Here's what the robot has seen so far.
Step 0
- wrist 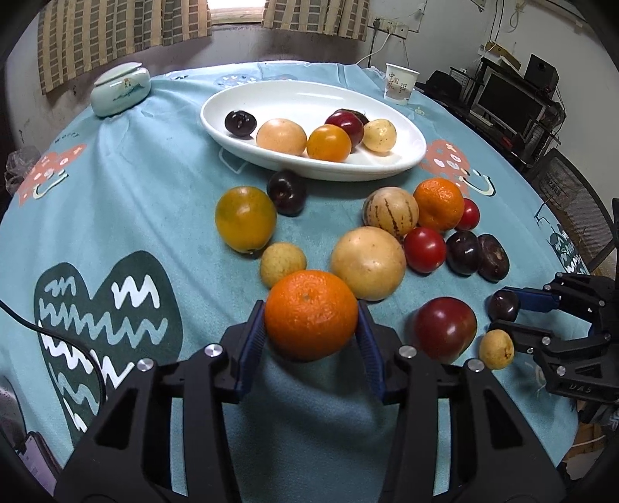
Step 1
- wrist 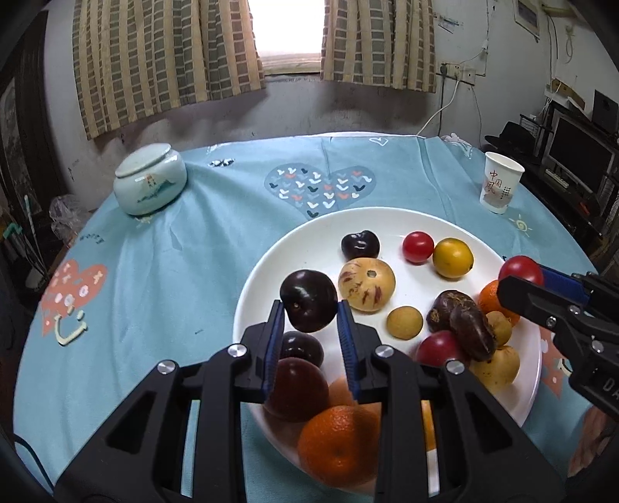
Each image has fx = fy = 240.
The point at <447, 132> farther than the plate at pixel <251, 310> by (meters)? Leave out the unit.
0.750
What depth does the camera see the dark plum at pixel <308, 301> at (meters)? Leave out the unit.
0.114
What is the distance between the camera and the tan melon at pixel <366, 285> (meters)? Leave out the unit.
0.169
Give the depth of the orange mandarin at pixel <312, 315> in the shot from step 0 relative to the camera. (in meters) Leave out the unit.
0.096
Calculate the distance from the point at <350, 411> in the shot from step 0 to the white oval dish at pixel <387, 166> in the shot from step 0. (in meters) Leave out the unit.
0.168
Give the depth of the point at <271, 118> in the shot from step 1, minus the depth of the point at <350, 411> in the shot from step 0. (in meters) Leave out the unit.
0.772
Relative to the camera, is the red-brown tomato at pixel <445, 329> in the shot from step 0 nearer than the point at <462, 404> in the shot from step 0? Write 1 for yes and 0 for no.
0
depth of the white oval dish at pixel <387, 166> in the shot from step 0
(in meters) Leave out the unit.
0.172
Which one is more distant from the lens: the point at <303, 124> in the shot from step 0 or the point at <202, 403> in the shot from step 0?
point at <303, 124> in the shot from step 0
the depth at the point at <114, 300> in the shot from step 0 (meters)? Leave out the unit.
0.112
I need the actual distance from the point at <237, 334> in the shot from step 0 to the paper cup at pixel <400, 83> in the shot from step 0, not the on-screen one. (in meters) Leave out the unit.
0.504
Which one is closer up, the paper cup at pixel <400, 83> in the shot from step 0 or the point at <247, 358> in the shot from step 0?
point at <247, 358> in the shot from step 0
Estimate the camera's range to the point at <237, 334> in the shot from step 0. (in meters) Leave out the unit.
0.091
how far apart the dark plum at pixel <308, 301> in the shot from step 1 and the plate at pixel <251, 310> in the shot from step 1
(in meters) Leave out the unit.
0.068
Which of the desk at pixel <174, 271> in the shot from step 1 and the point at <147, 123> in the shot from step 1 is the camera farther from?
point at <147, 123> in the shot from step 1
